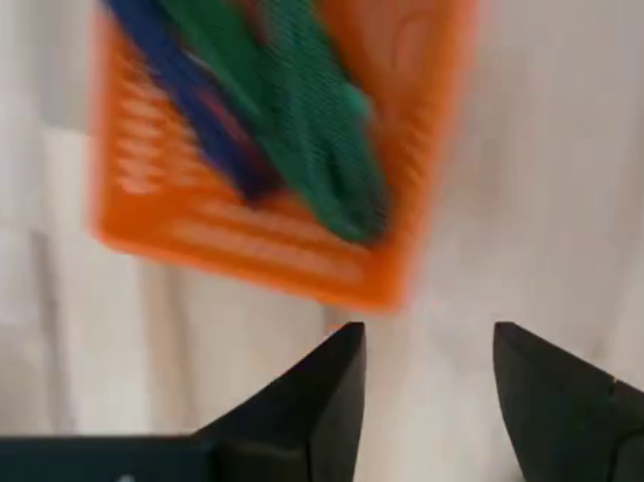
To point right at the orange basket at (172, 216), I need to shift 9.6 centimeters to the left and 1.0 centimeters up.
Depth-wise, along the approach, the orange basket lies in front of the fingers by 8.4 centimeters.
